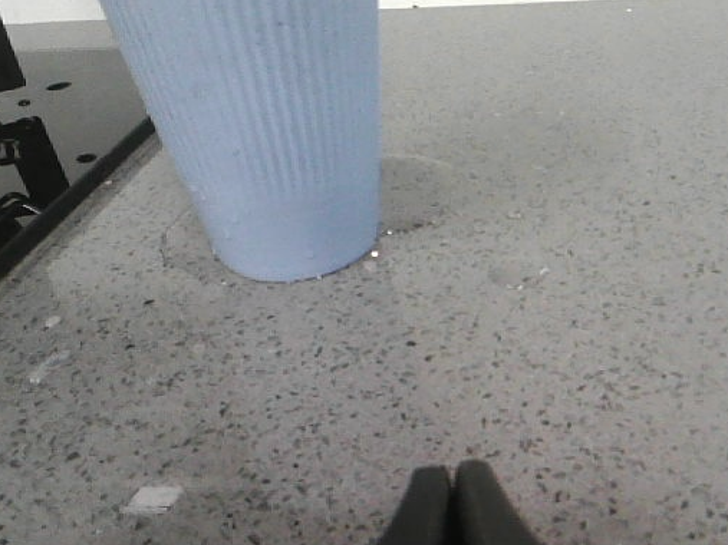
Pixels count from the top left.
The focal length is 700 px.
camera to the pale blue ribbed cup located at (257, 126) distance pls
(a) 18.9cm (b) 11.5cm
Answer:
a
aim check on the pale blue ribbed cup located at (257, 126), tolerance 4cm
(a) No (b) Yes
Answer:
a
